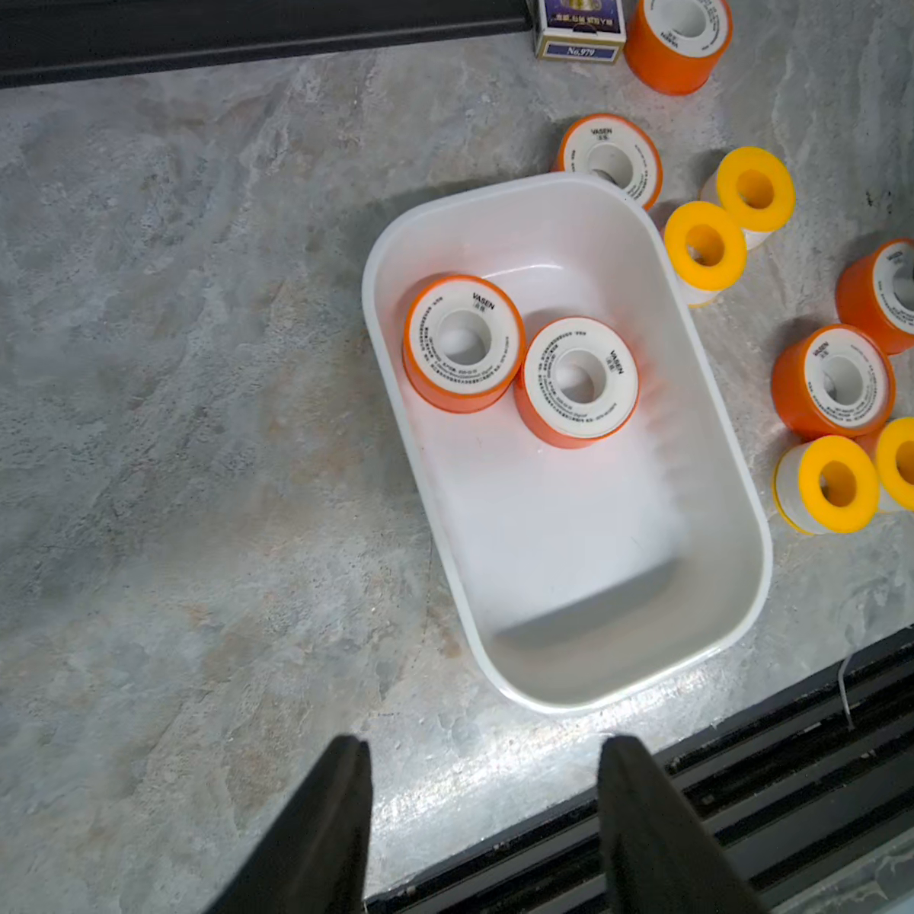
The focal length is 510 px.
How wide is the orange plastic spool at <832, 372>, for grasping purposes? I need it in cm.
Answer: 7.8 cm
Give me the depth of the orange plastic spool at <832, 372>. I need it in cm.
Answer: 34.7 cm
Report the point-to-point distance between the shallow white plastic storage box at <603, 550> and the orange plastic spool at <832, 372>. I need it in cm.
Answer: 19.9 cm
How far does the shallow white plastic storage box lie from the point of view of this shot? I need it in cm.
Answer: 31.0 cm
